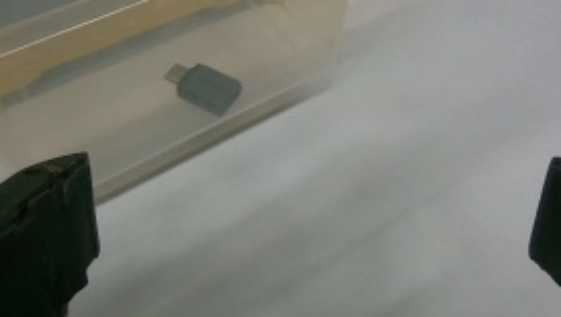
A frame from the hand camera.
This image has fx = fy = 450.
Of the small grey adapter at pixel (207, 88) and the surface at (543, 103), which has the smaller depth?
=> The small grey adapter at pixel (207, 88) is closer.
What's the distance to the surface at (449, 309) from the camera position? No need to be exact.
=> 6 inches or so.
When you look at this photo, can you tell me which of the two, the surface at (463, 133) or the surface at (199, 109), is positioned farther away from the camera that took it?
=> My answer is the surface at (463, 133).
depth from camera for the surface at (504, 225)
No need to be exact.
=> It's 6 inches away.
